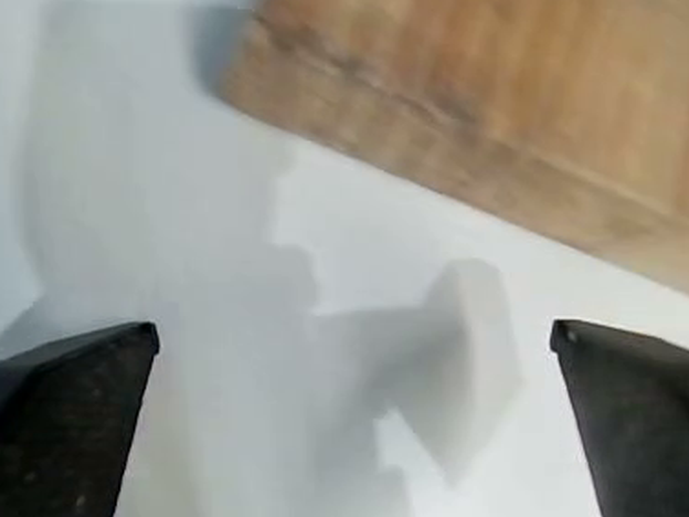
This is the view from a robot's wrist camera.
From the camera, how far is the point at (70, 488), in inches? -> Depth: 2.9 in.
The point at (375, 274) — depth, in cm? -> I'd say 11.6 cm.
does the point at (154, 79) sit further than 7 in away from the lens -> no
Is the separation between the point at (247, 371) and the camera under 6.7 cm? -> no
